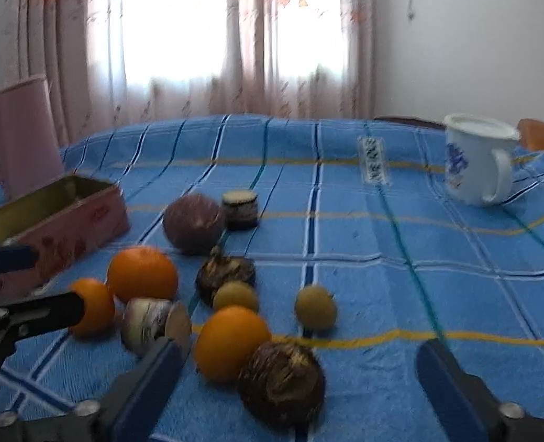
What depth would a depth sensor at the camera report for the surface at (339,114)? -> 2.133 m
How far is the surface at (88,77) to the surface at (411,39)? -> 2.229 m
Estimate the distance between the camera and the surface at (92,102). -> 1.025 m
How far back from the lens is the surface at (500,127)? -> 0.314 m
Compare the depth of the surface at (533,142) and the surface at (410,396). Which is farther? -> the surface at (533,142)
Nearer to camera: the surface at (88,77), or the surface at (411,39)? -> the surface at (88,77)
If you stretched a string from the surface at (410,396) straight to the surface at (92,102), how long would it be? -> 1.290 m
Compute the norm of the vector from the surface at (533,142) to the surface at (339,114). -> 1.386 m
